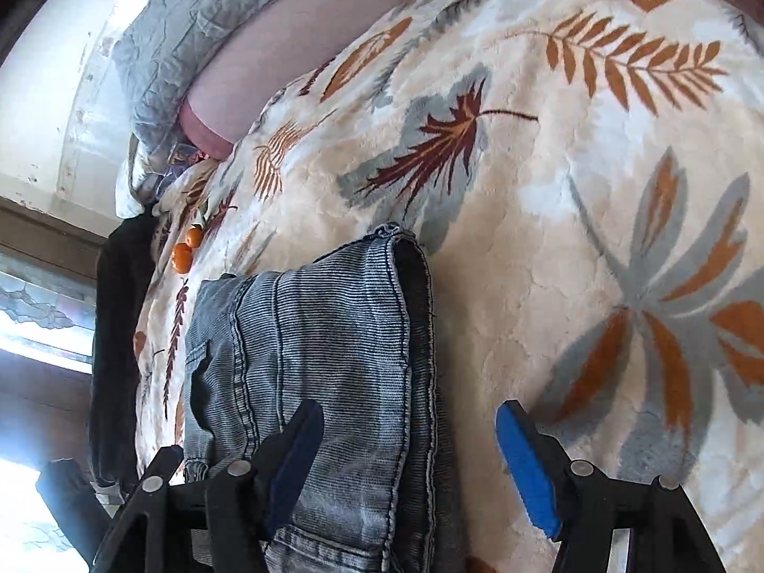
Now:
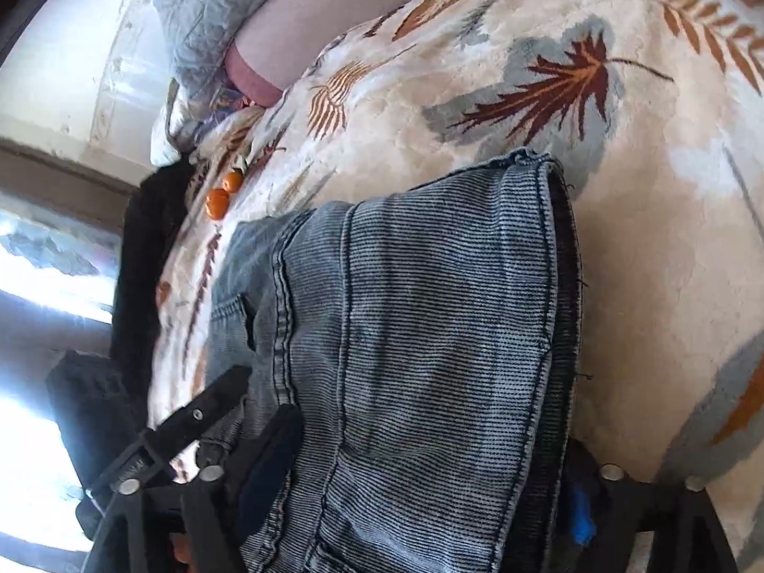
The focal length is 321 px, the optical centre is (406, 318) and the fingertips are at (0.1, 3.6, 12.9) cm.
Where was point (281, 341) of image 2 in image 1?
[239, 376]
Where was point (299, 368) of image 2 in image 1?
[254, 394]
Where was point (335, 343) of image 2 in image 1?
[274, 372]
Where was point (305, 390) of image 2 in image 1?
[259, 410]
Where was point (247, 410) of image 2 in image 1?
[217, 432]
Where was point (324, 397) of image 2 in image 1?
[271, 412]
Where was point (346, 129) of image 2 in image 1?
[282, 193]
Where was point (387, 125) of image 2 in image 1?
[310, 193]
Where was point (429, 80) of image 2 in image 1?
[343, 148]
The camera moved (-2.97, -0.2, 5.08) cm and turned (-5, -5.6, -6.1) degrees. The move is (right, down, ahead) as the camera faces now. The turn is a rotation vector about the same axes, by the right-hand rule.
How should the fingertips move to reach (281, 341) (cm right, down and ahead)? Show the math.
In image 1: (239, 376)
Lens distortion: too large to triangulate
Estimated depth ≈ 13.1 cm
Right of the camera ≈ -5.4 cm
Down from the camera ≈ 1.0 cm
From the fingertips = (right, down, depth) - fingertips = (-5.4, 1.0, 13.1) - (0.1, 3.6, 12.9) = (-5.5, -2.6, 0.2) cm
Would the fingertips close on that exact spot? no
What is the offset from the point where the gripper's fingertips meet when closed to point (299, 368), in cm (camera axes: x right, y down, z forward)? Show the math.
In image 1: (254, 394)
Lens distortion: too large to triangulate
Estimated depth ≈ 12.3 cm
Right of the camera ≈ -4.3 cm
Down from the camera ≈ 2.0 cm
From the fingertips = (right, down, depth) - fingertips = (-4.3, 2.0, 12.3) - (0.1, 3.6, 12.9) = (-4.4, -1.6, -0.6) cm
Would the fingertips close on that exact spot? maybe
